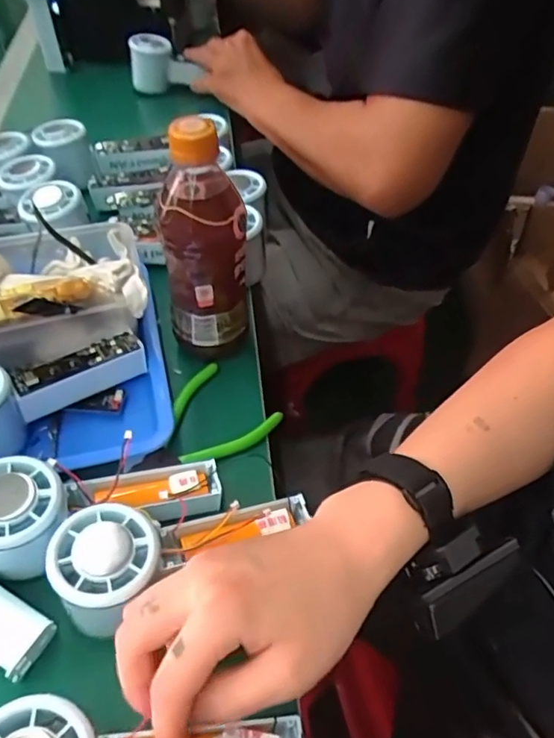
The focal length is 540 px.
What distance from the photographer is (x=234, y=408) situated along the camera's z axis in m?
0.439

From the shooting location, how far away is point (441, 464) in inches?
12.96

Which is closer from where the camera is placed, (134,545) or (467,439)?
(134,545)

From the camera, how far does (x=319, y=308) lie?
74.5cm

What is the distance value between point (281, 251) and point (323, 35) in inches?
10.99

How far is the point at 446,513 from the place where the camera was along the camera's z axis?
0.297 meters

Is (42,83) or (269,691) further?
(42,83)

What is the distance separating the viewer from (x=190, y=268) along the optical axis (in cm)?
37.0

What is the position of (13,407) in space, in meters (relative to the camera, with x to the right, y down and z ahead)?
(-0.181, 0.027, 0.371)

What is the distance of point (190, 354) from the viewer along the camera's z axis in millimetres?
449

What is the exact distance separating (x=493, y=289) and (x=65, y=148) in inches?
32.89

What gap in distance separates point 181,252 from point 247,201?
175 mm

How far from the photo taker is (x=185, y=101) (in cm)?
77.9

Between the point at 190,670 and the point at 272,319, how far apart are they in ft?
1.790

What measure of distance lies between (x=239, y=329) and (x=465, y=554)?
9.19 inches

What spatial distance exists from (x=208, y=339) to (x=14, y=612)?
22.2cm

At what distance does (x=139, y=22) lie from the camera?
2.956 feet

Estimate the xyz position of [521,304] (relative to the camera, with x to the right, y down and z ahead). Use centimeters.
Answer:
(50.7, -13.3, 114.1)

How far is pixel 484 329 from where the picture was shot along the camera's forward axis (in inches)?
44.85

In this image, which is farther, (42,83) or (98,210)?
(42,83)

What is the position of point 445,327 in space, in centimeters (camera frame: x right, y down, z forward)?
(32.7, -8.1, 106.6)

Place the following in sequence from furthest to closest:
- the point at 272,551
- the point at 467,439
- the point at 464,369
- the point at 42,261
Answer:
the point at 464,369, the point at 42,261, the point at 467,439, the point at 272,551

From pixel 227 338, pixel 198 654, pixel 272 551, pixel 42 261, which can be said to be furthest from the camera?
pixel 42 261
